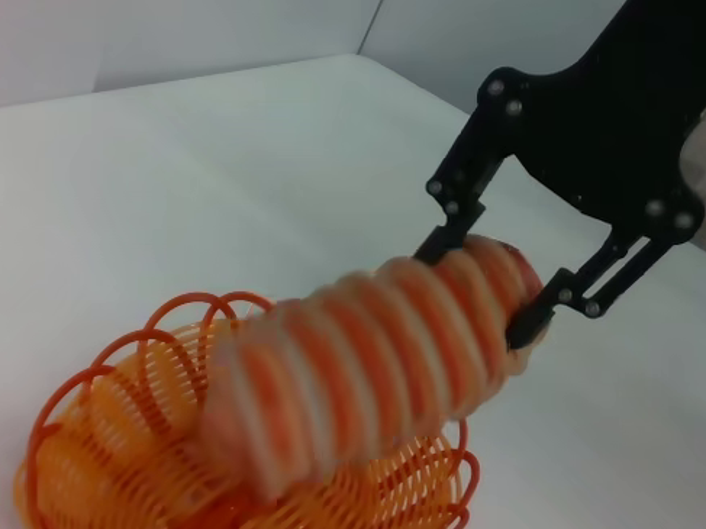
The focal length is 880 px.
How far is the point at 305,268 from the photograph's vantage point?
49.9 cm

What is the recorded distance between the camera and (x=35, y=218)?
1.424 feet

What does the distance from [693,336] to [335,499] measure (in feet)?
1.270

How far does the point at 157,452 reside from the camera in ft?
1.048

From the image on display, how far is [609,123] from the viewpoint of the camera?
10.16 inches

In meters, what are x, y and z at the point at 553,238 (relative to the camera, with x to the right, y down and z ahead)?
(0.153, -0.020, 0.688)

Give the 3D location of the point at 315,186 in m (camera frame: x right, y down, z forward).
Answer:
(-0.025, -0.053, 0.595)

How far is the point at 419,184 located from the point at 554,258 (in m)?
0.113

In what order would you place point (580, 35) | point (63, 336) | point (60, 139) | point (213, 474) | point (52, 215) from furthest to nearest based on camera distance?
point (580, 35), point (60, 139), point (52, 215), point (63, 336), point (213, 474)

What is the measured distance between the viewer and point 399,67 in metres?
0.890

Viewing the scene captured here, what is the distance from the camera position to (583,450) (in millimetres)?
460

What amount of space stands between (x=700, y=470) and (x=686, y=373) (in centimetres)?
10.4

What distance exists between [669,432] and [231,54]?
16.38 inches

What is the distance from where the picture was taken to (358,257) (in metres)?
0.536

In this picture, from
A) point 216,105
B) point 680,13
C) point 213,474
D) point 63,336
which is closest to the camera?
point 680,13

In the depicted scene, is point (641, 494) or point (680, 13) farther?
point (641, 494)

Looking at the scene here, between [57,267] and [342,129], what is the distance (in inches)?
13.37

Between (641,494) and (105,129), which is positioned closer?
(641,494)

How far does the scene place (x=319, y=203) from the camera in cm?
57.4

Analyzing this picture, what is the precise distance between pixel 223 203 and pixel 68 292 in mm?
145

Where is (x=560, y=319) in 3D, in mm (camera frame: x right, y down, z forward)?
(133, 35, 575)

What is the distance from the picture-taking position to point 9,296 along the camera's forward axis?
378mm
